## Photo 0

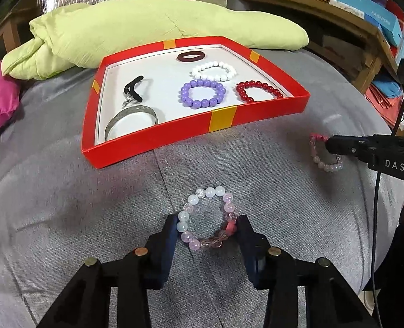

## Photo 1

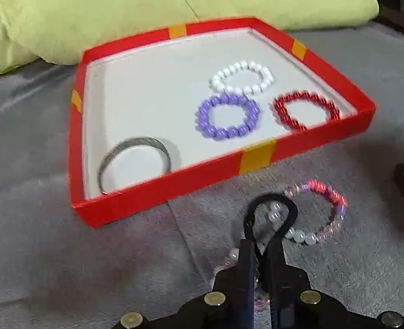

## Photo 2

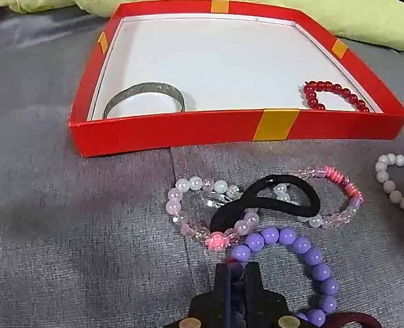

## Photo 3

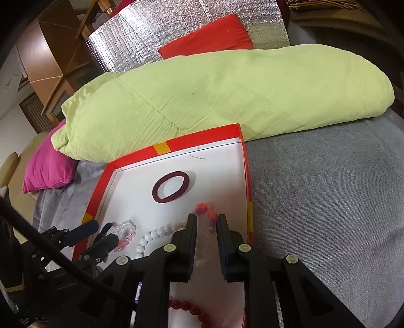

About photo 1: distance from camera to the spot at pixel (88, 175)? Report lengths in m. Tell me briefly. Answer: Somewhere near 0.208 m.
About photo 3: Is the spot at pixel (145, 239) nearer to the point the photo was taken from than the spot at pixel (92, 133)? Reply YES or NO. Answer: YES
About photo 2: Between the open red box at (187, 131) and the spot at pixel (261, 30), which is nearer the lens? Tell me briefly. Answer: Going with the open red box at (187, 131).
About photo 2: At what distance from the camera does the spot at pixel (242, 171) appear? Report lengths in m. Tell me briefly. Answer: About 0.170 m from the camera.
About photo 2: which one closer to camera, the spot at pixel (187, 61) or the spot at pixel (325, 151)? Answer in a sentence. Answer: Pretty sure it's the spot at pixel (325, 151).
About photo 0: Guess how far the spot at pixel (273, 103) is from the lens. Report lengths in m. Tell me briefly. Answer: 0.166 m.
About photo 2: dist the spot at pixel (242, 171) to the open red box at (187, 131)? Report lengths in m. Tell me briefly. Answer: Just about 0.043 m.
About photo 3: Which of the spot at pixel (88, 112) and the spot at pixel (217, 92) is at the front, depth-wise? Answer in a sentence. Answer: The spot at pixel (217, 92) is closest.
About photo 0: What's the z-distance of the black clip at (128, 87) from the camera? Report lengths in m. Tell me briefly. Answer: 0.204 m.
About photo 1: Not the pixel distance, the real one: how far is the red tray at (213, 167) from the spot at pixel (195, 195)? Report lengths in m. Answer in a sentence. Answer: They're about 0.025 m apart.
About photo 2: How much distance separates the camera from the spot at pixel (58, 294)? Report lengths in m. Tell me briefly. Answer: Estimated at 0.112 m.
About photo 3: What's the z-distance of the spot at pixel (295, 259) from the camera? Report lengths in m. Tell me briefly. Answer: 0.062 m.
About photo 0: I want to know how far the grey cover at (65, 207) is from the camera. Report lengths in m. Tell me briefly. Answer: About 0.122 m.
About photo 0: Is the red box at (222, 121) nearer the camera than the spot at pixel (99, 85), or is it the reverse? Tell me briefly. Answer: Closer: the red box at (222, 121)
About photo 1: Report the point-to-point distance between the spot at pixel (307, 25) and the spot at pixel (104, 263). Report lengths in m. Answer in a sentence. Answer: I'd say 0.471 m.
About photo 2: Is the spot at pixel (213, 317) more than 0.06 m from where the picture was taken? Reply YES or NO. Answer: YES
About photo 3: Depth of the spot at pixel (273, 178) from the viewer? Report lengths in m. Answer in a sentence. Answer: It's roughly 0.160 m from the lens.
